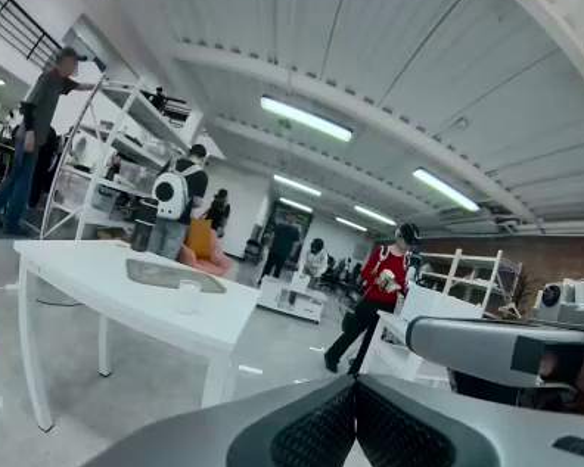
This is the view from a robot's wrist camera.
So how far is the cup seen at (x=186, y=296) from the spot at (x=552, y=293)? 70 centimetres
I'm trying to tell which is farther from the camera, the spot at (x=552, y=293) or the cup seen at (x=186, y=296). the cup seen at (x=186, y=296)
Tell me how far into the scene the spot at (x=437, y=173) sits, measured from the camera. 306 centimetres
The spot at (x=354, y=140) and the spot at (x=279, y=69): which of them is farther from the lens? the spot at (x=354, y=140)
Report the point-to-point distance between the spot at (x=429, y=131) and the spot at (x=279, y=69). 195 centimetres
Could you estimate how far the spot at (x=429, y=131) is from the camera? 232 centimetres
